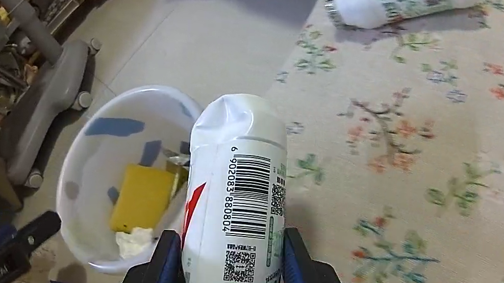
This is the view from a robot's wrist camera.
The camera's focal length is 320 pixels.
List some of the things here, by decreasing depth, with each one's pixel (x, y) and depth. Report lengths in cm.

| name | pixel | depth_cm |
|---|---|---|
| yellow sponge | [145, 193] | 35.7 |
| white trash bin | [135, 126] | 35.6 |
| crumpled white tissue | [132, 244] | 31.6 |

